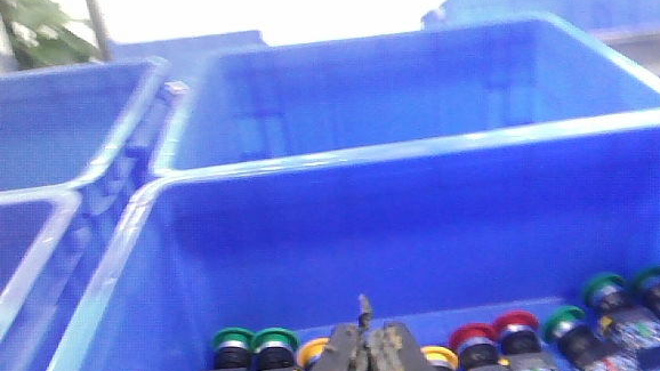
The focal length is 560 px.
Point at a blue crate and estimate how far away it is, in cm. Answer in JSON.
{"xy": [361, 93], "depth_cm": 71.0}
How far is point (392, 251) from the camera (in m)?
0.449
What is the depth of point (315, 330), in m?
0.483
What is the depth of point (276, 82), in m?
0.693
